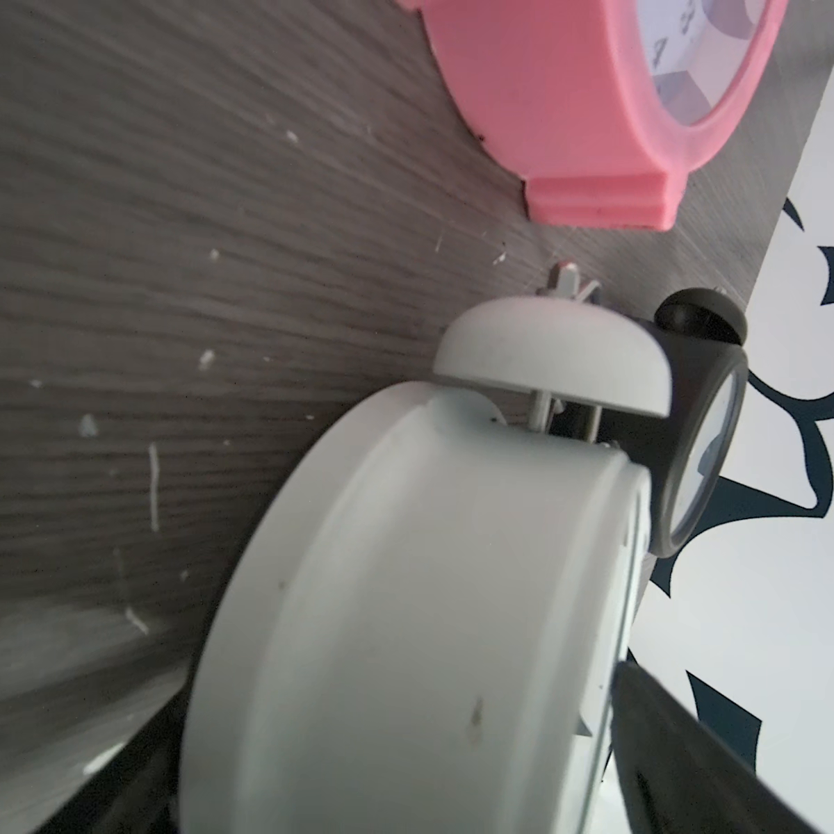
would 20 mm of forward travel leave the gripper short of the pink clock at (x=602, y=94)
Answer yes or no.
Yes.
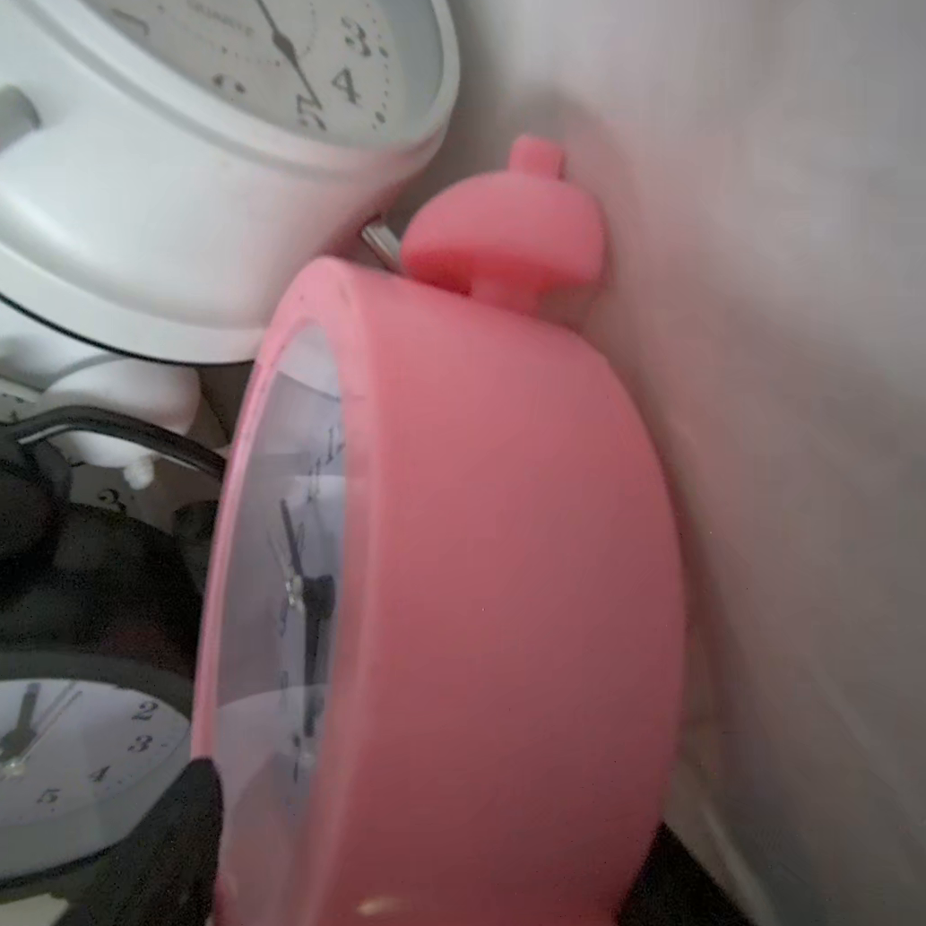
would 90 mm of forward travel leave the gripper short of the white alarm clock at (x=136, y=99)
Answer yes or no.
No.
